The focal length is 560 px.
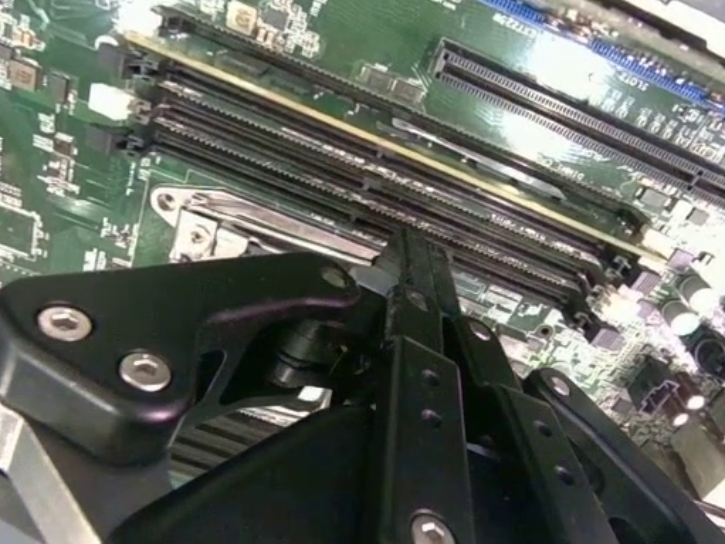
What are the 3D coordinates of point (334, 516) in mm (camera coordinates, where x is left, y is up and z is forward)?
(3, -30, 67)

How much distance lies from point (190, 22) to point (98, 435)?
4.47 inches

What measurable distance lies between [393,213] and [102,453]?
11.6 centimetres

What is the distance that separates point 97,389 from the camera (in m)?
0.07

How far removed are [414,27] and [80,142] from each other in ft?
0.33

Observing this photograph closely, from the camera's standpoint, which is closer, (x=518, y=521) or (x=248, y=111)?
(x=518, y=521)

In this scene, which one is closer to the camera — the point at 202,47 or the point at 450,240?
the point at 202,47

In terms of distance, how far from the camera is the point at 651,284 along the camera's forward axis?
0.15m

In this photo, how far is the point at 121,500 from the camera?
6.5 cm

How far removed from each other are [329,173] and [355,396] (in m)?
0.08

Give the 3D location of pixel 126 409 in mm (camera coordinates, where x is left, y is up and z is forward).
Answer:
(27, -16, 65)

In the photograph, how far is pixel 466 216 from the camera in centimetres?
16.5

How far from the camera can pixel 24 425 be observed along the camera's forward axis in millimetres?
68

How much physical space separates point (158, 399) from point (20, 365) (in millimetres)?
16

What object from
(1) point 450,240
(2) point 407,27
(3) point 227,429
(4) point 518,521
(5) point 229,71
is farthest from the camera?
(3) point 227,429

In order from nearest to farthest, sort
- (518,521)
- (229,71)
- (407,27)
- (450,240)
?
(518,521)
(229,71)
(407,27)
(450,240)

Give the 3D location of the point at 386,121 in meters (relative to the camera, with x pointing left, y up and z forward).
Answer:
(-0.006, 0.039, 0.146)

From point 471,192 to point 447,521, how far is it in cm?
11.3

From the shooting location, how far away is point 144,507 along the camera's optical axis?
61 mm

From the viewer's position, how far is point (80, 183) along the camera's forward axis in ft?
0.57

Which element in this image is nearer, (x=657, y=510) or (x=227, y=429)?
(x=657, y=510)

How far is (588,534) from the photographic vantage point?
0.235 ft

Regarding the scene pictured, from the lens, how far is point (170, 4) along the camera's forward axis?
5.80 inches
